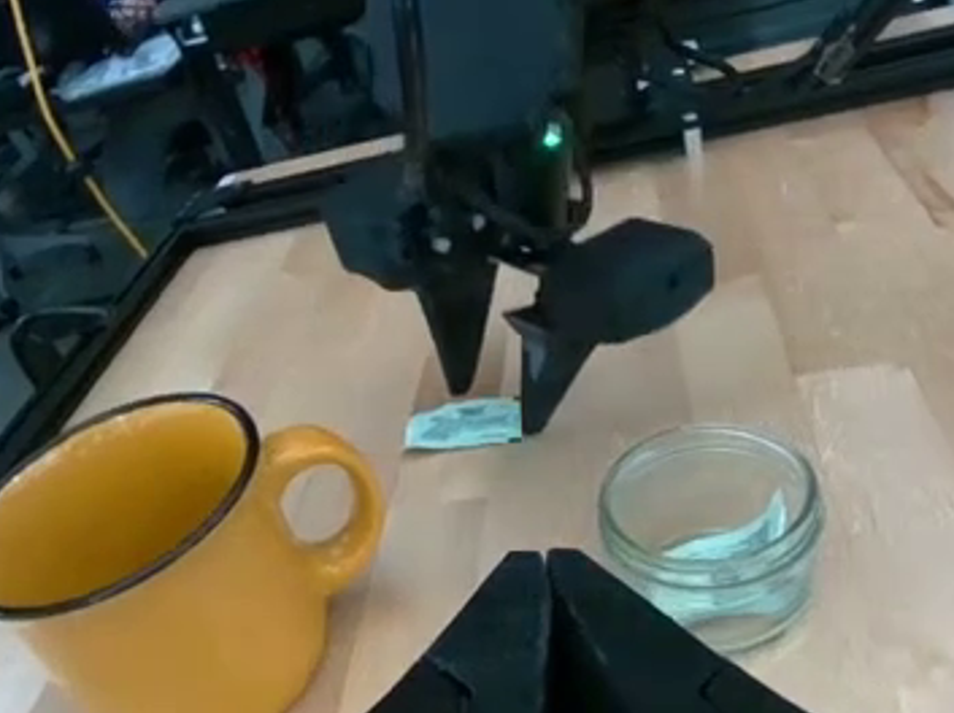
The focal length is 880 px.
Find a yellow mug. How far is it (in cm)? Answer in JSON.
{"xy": [114, 490], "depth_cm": 34.8}
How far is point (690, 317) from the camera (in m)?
0.477
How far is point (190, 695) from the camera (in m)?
0.301
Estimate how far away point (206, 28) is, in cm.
103.3
